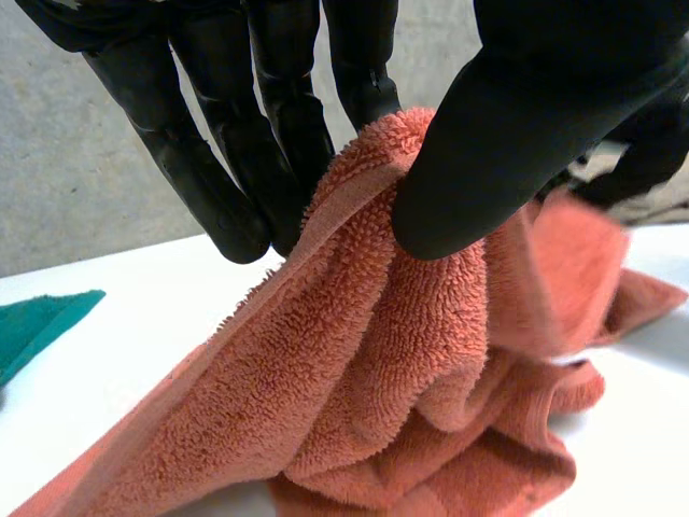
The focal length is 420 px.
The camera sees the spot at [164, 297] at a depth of 0.465 metres.
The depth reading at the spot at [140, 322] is 0.415 metres.
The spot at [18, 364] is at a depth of 0.345 metres.
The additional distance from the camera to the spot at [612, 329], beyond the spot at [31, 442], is 0.050 metres.
